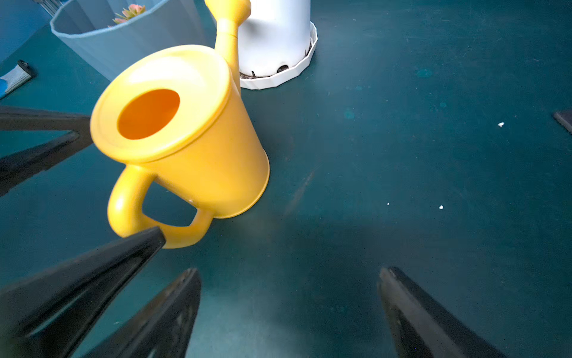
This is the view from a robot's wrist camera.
Looking at this photo, would you say point (414,53) is nearer to the camera than point (396,186)?
No.
how far point (414,53) from point (98,32)
~39.5 cm.
Of point (120,227) and point (284,112), which has the smaller depth?
Point (120,227).
